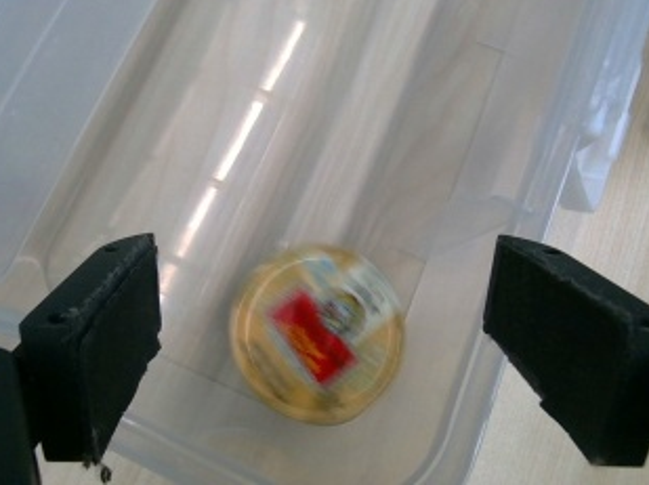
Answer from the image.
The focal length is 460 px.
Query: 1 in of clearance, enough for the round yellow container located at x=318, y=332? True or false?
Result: False
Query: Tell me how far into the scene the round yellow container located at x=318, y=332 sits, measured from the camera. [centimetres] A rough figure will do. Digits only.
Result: 19
